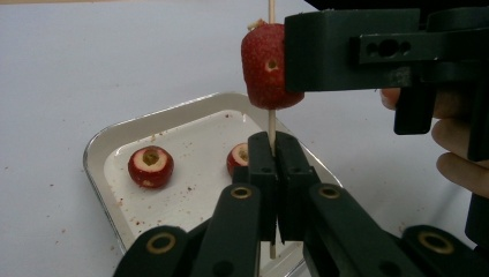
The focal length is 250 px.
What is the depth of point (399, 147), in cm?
27.3
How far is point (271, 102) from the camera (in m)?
0.084
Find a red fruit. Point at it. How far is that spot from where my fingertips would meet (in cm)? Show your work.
Where the fingertips would meet: at (266, 155), depth ≈ 11.4 cm
Red fruit: at (150, 164), depth ≈ 16.9 cm
Ahead = object depth - fingertip depth = 16.9 - 11.4 = 5.5 cm
Right of the fingertips ≈ -7.3 cm
Down from the fingertips ≈ 1.0 cm
Straight-line distance = sqrt(ahead^2 + right^2 + down^2) = sqrt(5.5^2 + (-7.3)^2 + 1.0^2) = 9.2 cm
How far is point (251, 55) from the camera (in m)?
0.078
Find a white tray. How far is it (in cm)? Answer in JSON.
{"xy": [197, 129], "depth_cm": 21.9}
